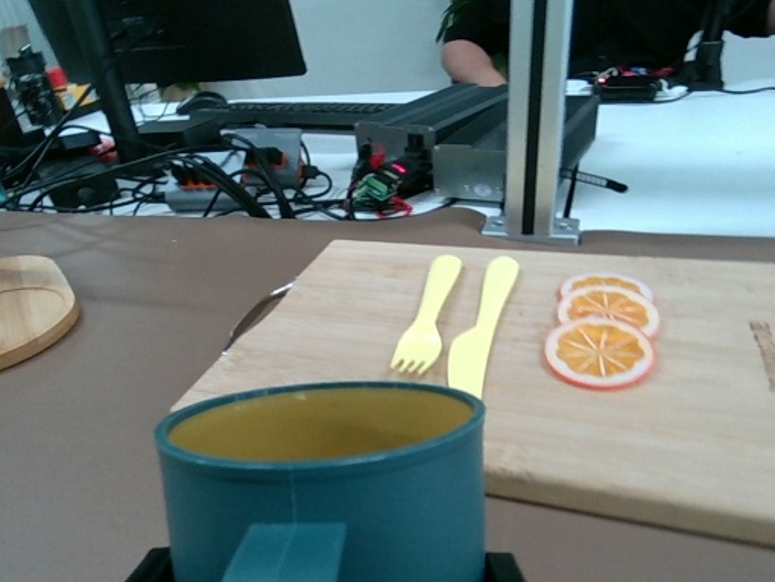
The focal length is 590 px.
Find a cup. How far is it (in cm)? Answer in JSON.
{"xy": [382, 514], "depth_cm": 11.1}
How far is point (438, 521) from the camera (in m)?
0.12
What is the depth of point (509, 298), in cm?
38.9
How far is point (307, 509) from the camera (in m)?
0.11
